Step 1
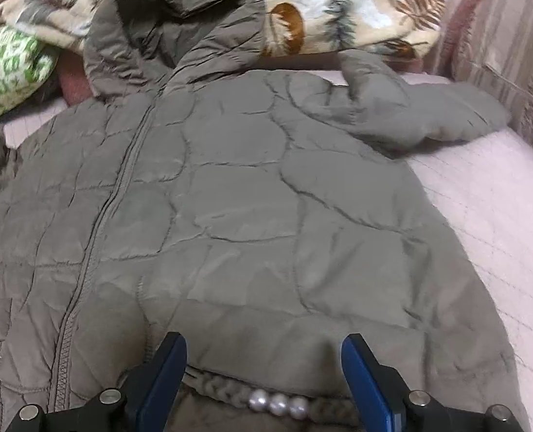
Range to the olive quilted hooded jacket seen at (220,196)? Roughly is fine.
230 mm or so.
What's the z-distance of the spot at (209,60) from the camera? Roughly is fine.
Roughly 394 mm.
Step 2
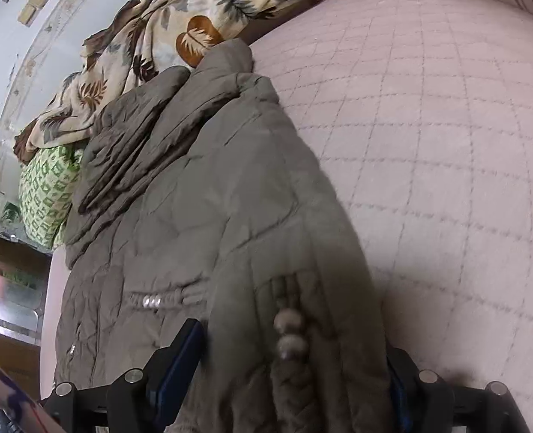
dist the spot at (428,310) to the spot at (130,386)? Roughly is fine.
Roughly 128 mm in a straight line.
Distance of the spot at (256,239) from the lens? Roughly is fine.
123 mm, roughly.
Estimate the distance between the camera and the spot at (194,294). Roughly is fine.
The depth is 149 mm.
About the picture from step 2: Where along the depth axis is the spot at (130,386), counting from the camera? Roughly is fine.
That's 60 mm.
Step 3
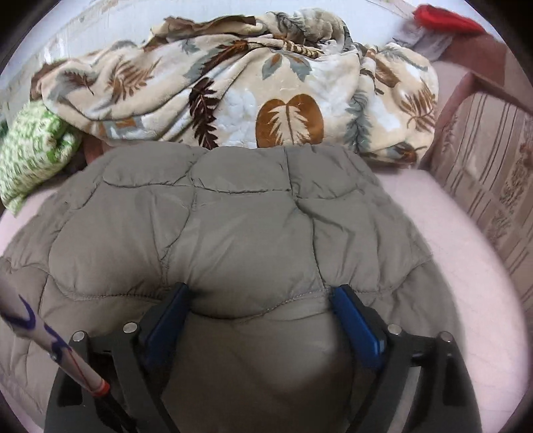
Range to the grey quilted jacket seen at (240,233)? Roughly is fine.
Estimated at 125 mm.
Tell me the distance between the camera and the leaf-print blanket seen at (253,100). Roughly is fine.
Roughly 284 mm.
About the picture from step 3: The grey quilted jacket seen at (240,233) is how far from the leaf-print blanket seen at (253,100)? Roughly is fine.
Roughly 266 mm.
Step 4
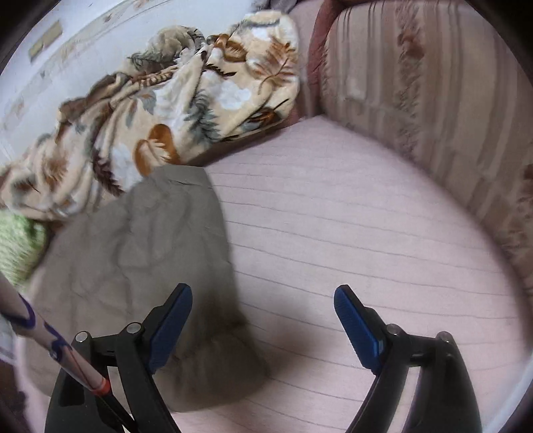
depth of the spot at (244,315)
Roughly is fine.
Depth: 199 mm.
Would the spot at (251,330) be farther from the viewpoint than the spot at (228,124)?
no
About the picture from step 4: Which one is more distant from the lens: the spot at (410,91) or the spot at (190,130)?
Probably the spot at (190,130).
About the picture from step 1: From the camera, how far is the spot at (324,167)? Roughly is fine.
242 mm.
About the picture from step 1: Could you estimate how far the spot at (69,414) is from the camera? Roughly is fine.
I'd estimate 54 mm.
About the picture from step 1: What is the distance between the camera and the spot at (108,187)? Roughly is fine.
Roughly 252 mm.
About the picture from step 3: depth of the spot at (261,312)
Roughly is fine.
The spot at (261,312) sits about 108 mm away.
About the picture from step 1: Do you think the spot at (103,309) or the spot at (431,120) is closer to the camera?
It looks like the spot at (103,309) is nearer.
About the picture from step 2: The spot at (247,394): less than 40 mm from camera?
no
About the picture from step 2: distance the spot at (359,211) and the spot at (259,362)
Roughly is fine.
Close to 105 mm.
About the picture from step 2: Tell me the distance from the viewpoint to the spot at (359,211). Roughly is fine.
152 mm, roughly.
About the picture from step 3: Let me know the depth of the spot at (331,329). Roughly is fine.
101 mm, roughly.
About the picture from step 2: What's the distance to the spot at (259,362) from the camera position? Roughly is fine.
Around 89 mm.
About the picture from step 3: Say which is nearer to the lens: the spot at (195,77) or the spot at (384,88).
The spot at (195,77) is closer to the camera.
